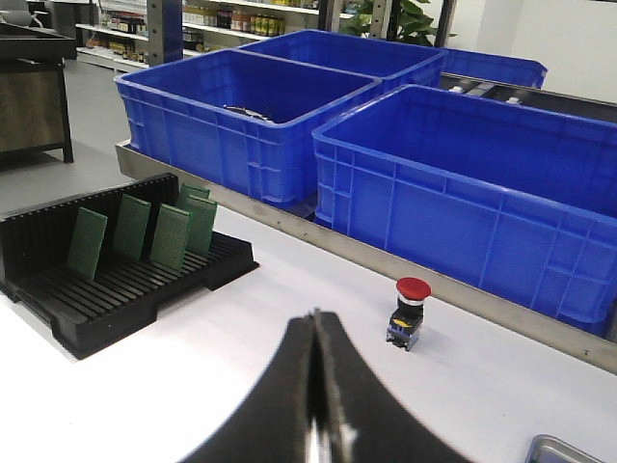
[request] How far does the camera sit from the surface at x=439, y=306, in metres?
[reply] 0.637 metres.
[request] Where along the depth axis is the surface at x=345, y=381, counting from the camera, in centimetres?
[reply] 8.2 centimetres.
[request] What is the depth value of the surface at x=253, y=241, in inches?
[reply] 29.6 inches.
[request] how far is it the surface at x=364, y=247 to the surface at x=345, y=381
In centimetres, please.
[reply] 62.5 centimetres.
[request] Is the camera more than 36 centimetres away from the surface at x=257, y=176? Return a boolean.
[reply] True
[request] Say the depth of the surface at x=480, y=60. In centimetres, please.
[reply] 205.4 centimetres.
